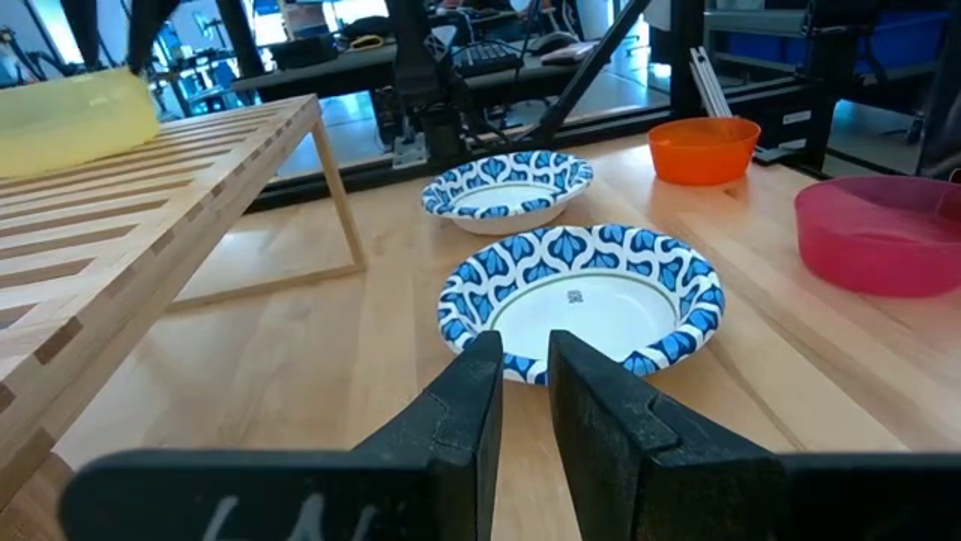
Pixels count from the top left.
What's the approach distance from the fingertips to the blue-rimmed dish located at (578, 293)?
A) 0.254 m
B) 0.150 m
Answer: A
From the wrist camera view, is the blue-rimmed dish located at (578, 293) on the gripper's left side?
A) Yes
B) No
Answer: B
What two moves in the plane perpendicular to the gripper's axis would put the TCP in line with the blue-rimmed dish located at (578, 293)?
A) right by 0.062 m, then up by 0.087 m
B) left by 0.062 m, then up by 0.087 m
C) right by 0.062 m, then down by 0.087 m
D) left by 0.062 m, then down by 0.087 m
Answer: C
